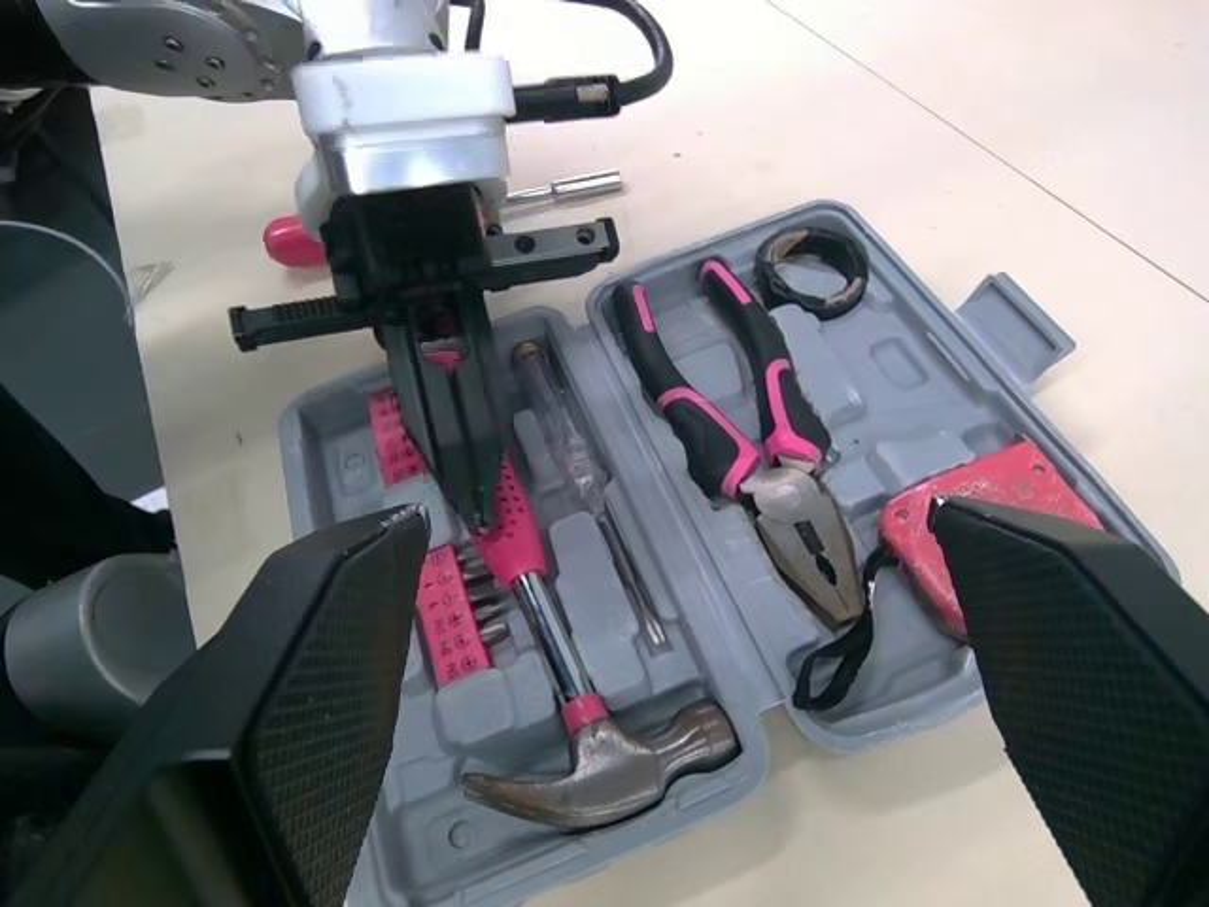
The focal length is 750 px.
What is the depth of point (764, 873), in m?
0.201
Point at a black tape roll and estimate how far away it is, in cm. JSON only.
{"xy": [837, 250], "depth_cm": 30.8}
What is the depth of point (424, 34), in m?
0.233
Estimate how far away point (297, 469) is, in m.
0.278
